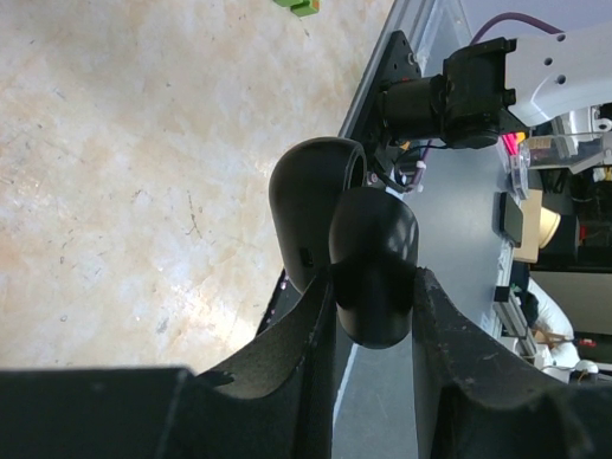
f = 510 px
the camera and point (90, 324) more than 10 cm apart?
yes
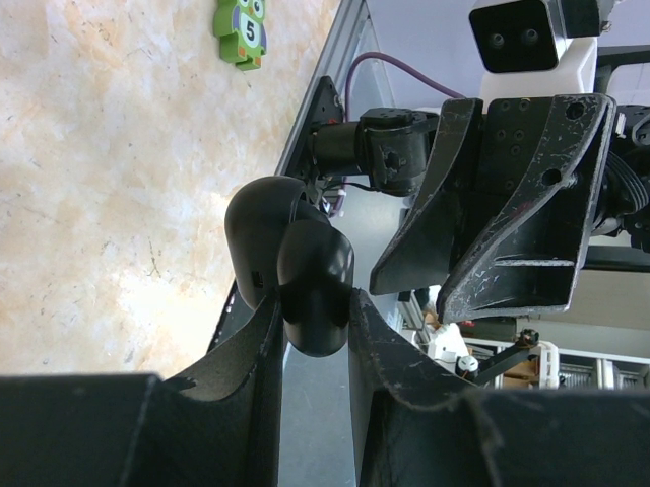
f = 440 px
the camera and point (404, 229) more than 28 cm apart?
no
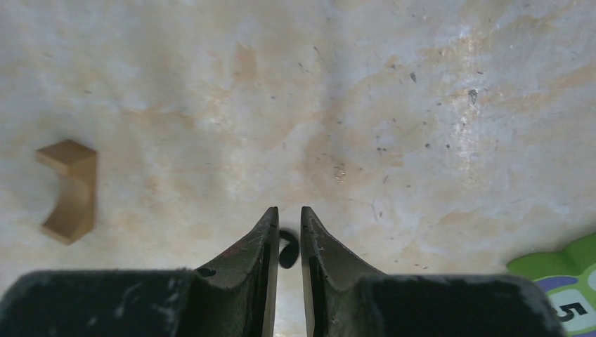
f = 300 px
the camera and point (445, 95) more than 8 cm apart?
yes
